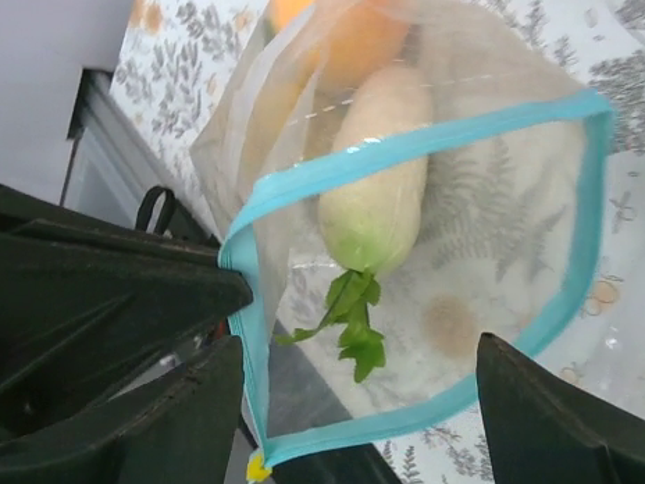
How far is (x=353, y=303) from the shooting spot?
11.03 inches

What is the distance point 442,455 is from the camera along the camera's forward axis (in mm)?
345

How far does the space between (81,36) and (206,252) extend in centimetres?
54.2

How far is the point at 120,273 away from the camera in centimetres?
15.6

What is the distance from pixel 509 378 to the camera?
0.110m

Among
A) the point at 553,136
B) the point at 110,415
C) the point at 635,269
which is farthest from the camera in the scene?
the point at 553,136

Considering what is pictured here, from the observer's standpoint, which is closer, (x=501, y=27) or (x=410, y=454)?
(x=501, y=27)

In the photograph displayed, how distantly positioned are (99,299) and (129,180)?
0.480 metres

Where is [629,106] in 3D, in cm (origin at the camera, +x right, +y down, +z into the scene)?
(14.9, -6.6, 25.9)

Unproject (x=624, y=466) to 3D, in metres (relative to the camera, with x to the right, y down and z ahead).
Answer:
(0.036, 0.027, 0.061)

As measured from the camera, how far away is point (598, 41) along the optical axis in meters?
0.268

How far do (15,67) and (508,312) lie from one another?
0.568m

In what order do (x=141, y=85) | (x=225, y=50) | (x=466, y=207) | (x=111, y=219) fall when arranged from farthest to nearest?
1. (x=111, y=219)
2. (x=141, y=85)
3. (x=225, y=50)
4. (x=466, y=207)

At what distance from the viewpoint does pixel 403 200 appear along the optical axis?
0.287 meters

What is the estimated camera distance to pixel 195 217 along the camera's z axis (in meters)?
0.528

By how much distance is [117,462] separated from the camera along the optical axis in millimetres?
75

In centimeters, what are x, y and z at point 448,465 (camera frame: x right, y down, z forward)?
(8.2, 14.5, 34.2)

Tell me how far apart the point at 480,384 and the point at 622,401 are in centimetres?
17.4

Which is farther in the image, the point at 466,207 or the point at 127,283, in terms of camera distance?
the point at 466,207

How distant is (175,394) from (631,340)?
244 millimetres

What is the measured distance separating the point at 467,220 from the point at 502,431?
220 millimetres

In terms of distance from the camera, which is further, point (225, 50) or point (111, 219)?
point (111, 219)

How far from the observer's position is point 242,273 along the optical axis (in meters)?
0.177
